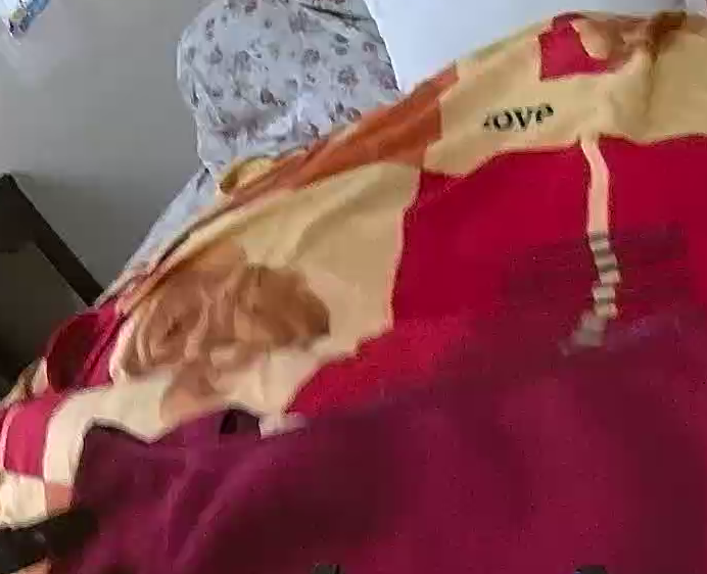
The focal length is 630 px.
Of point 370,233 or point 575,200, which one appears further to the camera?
point 370,233

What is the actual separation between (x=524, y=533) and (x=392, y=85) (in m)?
0.740

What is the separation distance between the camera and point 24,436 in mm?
480

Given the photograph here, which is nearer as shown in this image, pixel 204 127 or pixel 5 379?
pixel 204 127

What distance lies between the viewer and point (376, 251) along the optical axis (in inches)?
16.36

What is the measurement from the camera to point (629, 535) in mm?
135

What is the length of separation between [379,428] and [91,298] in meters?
1.875

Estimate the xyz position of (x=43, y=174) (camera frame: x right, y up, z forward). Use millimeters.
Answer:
(-890, 360, 1652)

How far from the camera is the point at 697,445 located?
0.138 meters

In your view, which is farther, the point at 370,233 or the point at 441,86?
the point at 441,86

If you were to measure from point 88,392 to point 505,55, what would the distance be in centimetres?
40.9

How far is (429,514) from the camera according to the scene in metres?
0.185

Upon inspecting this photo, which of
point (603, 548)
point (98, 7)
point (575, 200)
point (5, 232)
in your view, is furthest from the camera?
point (5, 232)

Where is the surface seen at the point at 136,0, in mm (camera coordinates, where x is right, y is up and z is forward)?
(-493, 657, 1258)

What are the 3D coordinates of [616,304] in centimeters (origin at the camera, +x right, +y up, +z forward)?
(12.9, -0.6, 29.4)

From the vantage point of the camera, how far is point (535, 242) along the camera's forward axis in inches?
13.80

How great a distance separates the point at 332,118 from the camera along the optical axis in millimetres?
873

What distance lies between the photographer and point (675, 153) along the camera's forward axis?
0.321 meters

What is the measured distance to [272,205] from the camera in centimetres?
46.9

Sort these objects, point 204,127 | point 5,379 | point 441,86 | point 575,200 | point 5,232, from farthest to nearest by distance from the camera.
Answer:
point 5,379 → point 5,232 → point 204,127 → point 441,86 → point 575,200

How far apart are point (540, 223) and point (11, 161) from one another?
174.4cm

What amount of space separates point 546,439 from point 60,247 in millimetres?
1929

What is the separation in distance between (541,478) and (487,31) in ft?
2.058
